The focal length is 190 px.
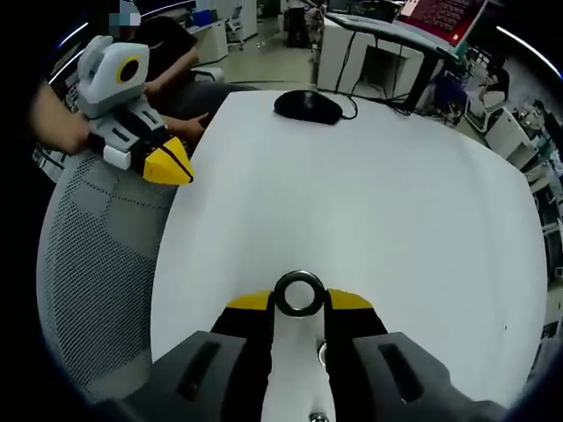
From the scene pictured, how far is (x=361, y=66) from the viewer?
1364 millimetres

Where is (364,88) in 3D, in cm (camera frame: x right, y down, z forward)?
(87.8, -148.0, 178.1)

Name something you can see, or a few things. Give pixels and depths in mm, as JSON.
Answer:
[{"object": "white bench", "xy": [369, 202], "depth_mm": 216}, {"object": "washer", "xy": [298, 294], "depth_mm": 170}]

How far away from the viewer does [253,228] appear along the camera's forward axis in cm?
20.0

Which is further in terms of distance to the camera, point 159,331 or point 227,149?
point 227,149

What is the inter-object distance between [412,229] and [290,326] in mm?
184

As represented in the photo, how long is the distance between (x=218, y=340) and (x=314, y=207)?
0.579 feet

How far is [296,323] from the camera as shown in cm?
15.7

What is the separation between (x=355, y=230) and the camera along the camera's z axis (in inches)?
7.87

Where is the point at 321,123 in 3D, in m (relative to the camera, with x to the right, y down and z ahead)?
(0.048, -0.142, 0.280)

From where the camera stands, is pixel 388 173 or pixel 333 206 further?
pixel 388 173

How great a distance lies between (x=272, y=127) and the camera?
27.5cm

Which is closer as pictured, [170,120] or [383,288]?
[383,288]

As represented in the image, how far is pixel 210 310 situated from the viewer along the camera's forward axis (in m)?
0.16

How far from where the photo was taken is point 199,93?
0.64 meters

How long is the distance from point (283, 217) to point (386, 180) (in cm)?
15.0

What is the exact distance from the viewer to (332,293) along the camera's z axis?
0.365 feet

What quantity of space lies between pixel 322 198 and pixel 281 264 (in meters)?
0.09
